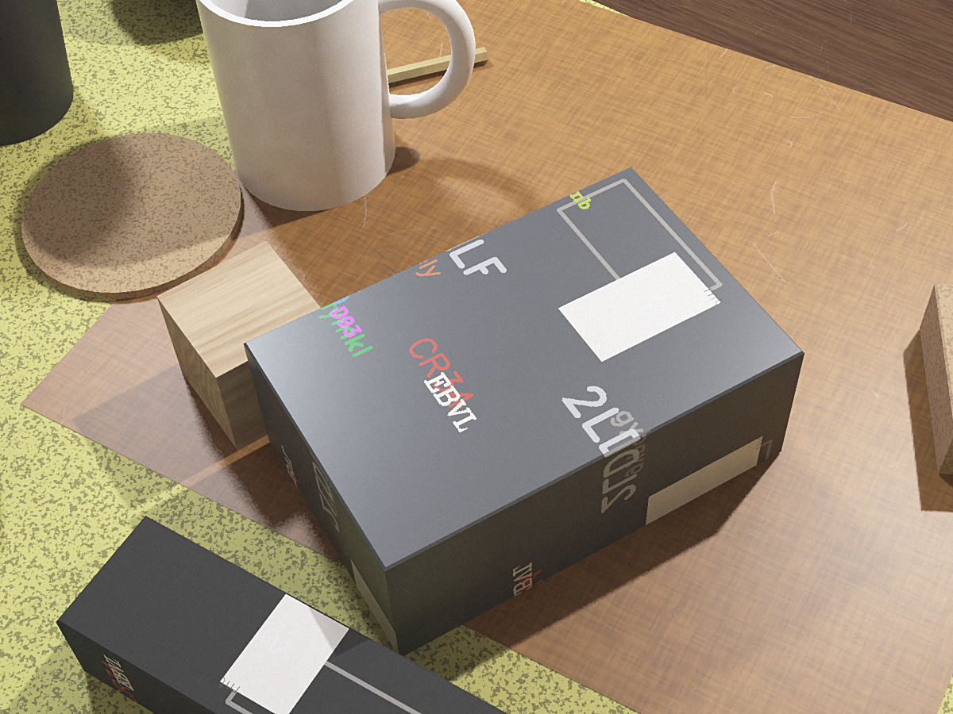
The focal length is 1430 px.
Measured point to point, the block at x=222, y=329 and the mug at x=318, y=93 are 107 mm apart.
Looking at the coaster at x=132, y=216 and the box at x=522, y=402, what sits nearer the lens is the box.
The camera sees the mug at x=318, y=93 at a depth of 551 mm.
Of the spot at pixel x=631, y=651 and the spot at pixel x=236, y=227, the one with the larger depth is the spot at pixel x=236, y=227.
